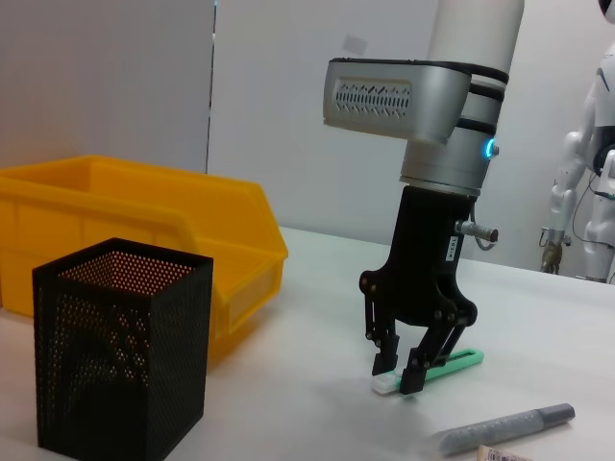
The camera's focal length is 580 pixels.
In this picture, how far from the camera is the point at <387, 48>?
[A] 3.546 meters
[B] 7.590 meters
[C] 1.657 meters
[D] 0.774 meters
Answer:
D
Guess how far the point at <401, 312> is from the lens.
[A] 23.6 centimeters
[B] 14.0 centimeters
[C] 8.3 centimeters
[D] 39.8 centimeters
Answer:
D
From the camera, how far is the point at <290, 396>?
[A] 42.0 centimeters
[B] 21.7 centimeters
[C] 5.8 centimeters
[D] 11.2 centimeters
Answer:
A
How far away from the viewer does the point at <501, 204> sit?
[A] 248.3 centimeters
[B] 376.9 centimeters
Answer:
A
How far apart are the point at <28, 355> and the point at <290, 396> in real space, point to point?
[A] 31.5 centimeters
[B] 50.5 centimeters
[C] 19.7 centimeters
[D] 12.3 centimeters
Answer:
C
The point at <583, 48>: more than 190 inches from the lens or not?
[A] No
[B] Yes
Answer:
A
